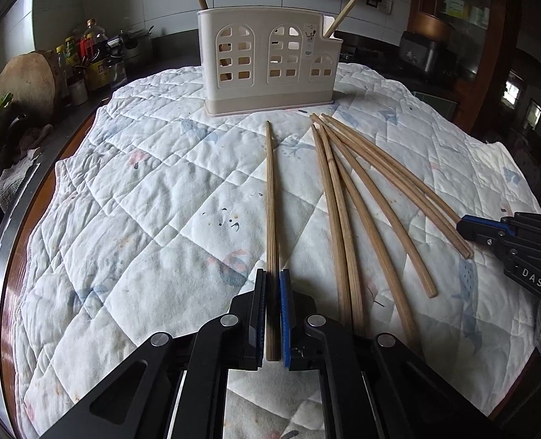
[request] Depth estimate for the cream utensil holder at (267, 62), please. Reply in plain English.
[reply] The estimated depth of the cream utensil holder at (267, 62) from the camera is 225 millimetres.
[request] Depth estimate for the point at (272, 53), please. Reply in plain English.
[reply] The estimated depth of the point at (272, 53) from the camera is 217 millimetres.
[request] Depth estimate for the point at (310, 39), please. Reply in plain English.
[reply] The estimated depth of the point at (310, 39) from the camera is 214 millimetres.
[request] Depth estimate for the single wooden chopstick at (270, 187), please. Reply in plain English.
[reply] The estimated depth of the single wooden chopstick at (270, 187) from the camera is 177 millimetres.
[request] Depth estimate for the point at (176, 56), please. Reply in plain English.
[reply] The estimated depth of the point at (176, 56) from the camera is 757 millimetres.
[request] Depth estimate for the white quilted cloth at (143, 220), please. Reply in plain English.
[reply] The estimated depth of the white quilted cloth at (143, 220) from the camera is 158 millimetres.
